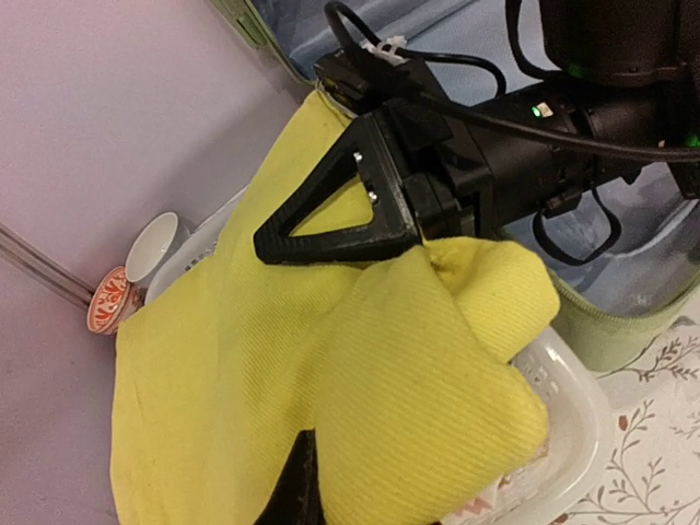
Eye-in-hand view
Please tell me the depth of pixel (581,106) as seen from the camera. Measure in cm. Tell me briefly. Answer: Pixel (581,106) sits 12 centimeters from the camera.
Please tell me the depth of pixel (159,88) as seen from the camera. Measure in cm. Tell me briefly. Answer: Pixel (159,88) sits 43 centimeters from the camera.
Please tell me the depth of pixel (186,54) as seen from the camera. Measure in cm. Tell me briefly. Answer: Pixel (186,54) sits 42 centimeters from the camera.
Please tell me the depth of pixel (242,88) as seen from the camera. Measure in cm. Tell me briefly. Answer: Pixel (242,88) sits 48 centimeters from the camera.
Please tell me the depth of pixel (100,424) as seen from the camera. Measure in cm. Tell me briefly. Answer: Pixel (100,424) sits 40 centimeters from the camera.
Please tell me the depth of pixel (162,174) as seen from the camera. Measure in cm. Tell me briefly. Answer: Pixel (162,174) sits 50 centimeters from the camera.
